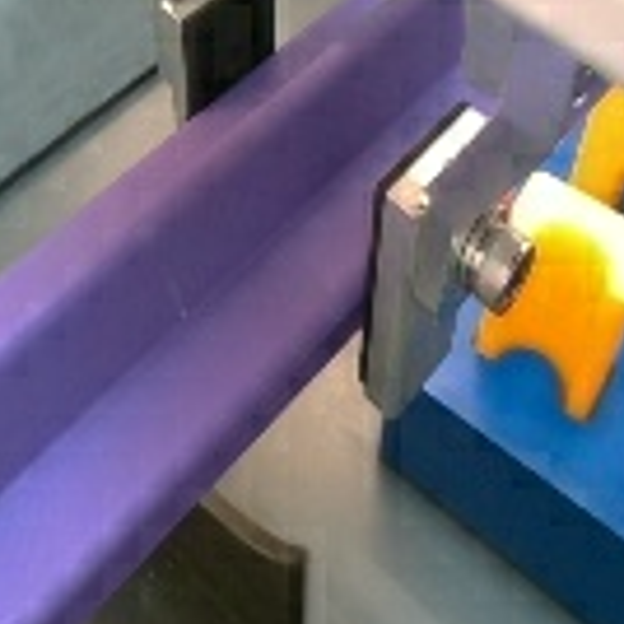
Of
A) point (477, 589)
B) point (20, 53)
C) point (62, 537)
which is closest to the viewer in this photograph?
point (62, 537)

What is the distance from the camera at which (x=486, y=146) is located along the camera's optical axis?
0.123m

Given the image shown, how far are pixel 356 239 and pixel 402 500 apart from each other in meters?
0.192

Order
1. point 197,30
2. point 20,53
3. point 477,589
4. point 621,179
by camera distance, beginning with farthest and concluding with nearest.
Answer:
1. point 20,53
2. point 621,179
3. point 477,589
4. point 197,30

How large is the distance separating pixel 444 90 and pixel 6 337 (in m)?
0.105

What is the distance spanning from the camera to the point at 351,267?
141 mm

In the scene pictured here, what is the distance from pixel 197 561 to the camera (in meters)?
0.276

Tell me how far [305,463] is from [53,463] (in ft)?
0.712

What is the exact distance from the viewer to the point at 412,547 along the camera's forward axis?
0.308 metres

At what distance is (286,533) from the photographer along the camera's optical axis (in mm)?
309

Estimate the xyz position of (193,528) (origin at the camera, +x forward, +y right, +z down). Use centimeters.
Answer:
(26.4, -4.4, 6.0)

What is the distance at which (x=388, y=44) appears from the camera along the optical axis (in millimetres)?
158

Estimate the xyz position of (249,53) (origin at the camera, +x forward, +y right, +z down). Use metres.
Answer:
(0.157, -0.013, -0.040)

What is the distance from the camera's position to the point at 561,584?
28.9 cm

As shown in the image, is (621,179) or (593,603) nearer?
(593,603)

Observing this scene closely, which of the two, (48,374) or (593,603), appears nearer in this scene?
(48,374)

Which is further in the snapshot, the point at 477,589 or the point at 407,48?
the point at 477,589

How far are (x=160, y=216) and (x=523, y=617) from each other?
0.227 meters

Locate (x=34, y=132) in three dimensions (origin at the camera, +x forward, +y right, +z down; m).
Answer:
(0.425, -0.162, -0.078)

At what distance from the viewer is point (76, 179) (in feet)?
1.388

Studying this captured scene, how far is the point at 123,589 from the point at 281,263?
0.600 feet

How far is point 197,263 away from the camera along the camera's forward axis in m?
0.134

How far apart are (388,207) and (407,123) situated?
0.047 m
